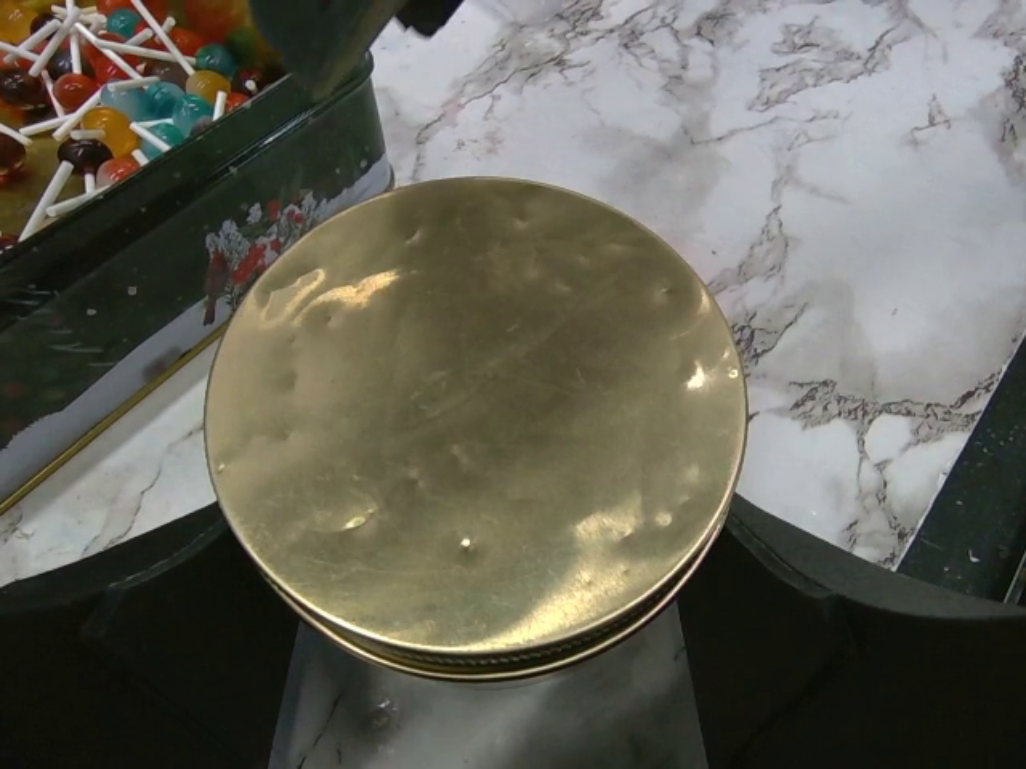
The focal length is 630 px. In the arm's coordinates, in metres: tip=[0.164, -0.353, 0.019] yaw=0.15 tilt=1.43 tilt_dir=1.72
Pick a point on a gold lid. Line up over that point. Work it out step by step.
Gold lid: at (475, 425)
Spot straight below the gripper: (489, 471)
Error right in the image ~ -0.001 m
Error up in the image ~ -0.018 m (measured parallel to the ground, though from here the point appears above the landing spot)
Image right, in the arm's axes = (cos(yaw), sin(yaw)) = (cos(0.15), sin(0.15)) = (0.989, 0.149)
Image up, in the arm's axes = (-sin(yaw), cos(yaw)) = (-0.149, 0.989)
Move = error right * image right + error up * image up = -0.001 * (0.989, 0.149) + (-0.018) * (-0.149, 0.989) = (0.002, -0.018) m
Target = tip + move = (0.164, -0.353) + (0.002, -0.018) = (0.166, -0.371) m
Length of the move = sqrt(0.002**2 + (-0.018)**2) = 0.018 m
Already lined up (within 0.02 m)? 0.018 < 0.02, so yes
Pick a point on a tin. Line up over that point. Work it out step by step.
Tin: at (177, 239)
Spot straight below the gripper: (489, 471)
Error right in the image ~ -0.077 m
Error up in the image ~ 0.048 m
Image right, in the arm's axes = (cos(yaw), sin(yaw)) = (cos(0.15), sin(0.15)) = (0.989, 0.149)
Image up, in the arm's axes = (-sin(yaw), cos(yaw)) = (-0.149, 0.989)
Move = error right * image right + error up * image up = -0.077 * (0.989, 0.149) + 0.048 * (-0.149, 0.989) = (-0.083, 0.036) m
Target = tip + move = (0.164, -0.353) + (-0.083, 0.036) = (0.081, -0.317) m
Length of the move = sqrt((-0.083)**2 + 0.036**2) = 0.090 m
Already lined up (within 0.02 m)? 0.090 >= 0.02, so no
